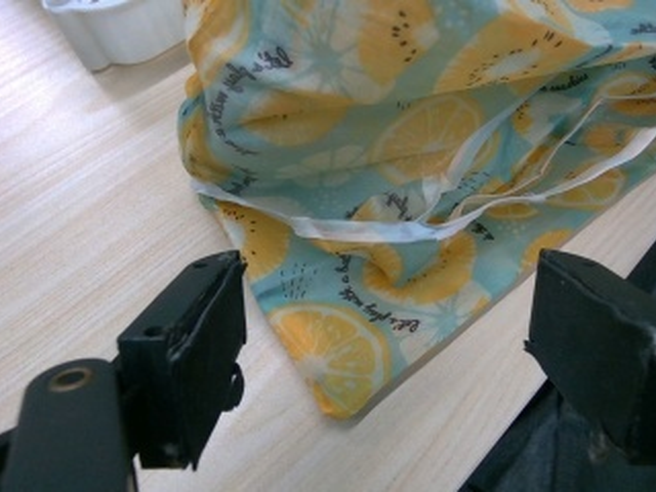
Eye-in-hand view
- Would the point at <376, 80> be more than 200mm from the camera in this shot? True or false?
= False.
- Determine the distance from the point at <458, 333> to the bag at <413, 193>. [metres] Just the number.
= 0.057
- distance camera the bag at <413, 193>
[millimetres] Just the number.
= 170
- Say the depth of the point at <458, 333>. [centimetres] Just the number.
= 17.0
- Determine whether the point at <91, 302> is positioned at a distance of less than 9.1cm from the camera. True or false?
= False.
